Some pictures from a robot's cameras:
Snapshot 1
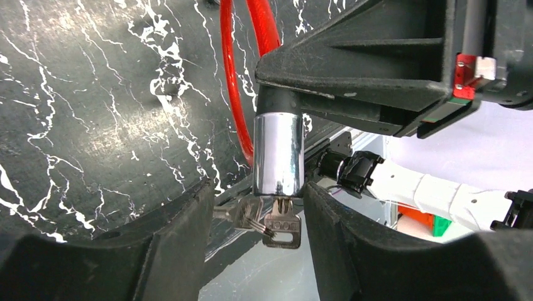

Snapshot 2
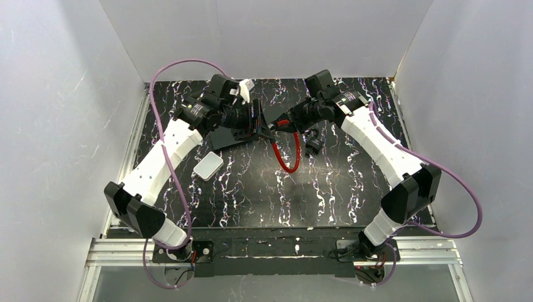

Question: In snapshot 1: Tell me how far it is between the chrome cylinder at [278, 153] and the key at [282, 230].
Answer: Approx. 36 mm.

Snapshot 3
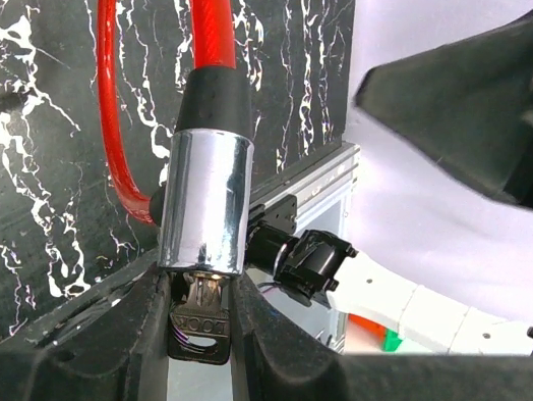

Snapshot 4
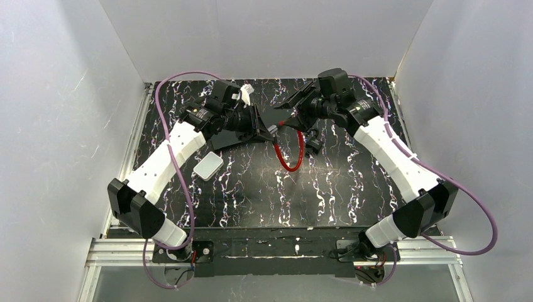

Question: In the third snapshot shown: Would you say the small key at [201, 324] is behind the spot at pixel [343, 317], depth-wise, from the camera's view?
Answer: No.

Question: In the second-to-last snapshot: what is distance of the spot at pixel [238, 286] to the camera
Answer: Approx. 117 mm.

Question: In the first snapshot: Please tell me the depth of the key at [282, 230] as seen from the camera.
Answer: Approx. 127 mm.

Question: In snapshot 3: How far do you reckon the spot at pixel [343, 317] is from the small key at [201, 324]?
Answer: Approx. 962 mm.

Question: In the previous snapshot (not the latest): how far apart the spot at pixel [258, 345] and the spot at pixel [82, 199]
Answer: Approx. 346 mm.

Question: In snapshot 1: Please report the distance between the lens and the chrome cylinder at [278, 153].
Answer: Approx. 123 mm.

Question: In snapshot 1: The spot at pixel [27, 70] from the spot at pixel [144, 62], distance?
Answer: Approx. 120 mm.

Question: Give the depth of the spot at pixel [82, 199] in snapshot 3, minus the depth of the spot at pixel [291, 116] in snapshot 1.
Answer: 255 mm.

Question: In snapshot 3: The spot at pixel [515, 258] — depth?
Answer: Approx. 713 mm.

